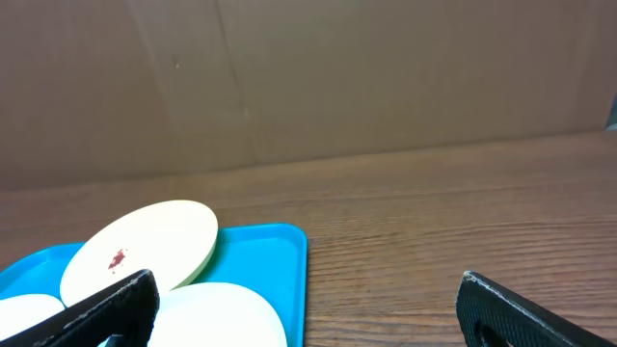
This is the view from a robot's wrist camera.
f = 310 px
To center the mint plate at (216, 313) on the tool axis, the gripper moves nine centimetres left and eighteen centimetres down.
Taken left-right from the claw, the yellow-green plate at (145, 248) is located twenty-two centimetres left.
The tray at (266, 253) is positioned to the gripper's left.
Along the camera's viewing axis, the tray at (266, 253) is thirty-nine centimetres out.
